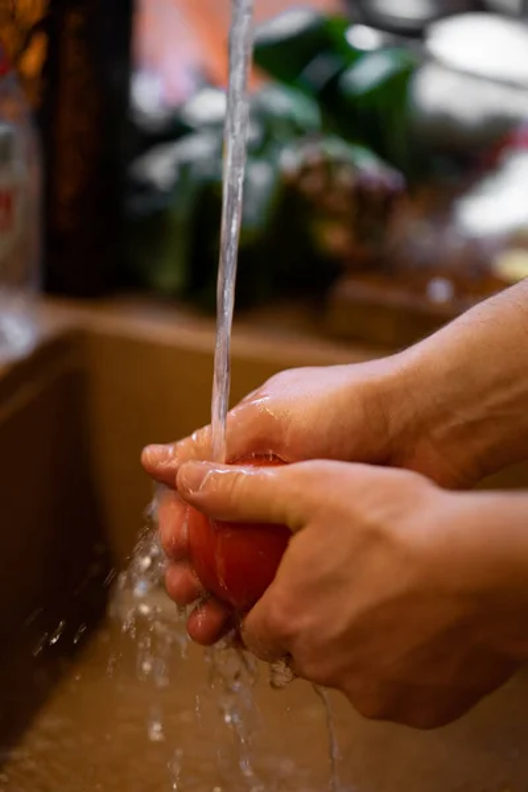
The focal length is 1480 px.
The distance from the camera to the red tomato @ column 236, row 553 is 62.0 cm.
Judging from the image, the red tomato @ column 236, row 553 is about 6.3 cm long.
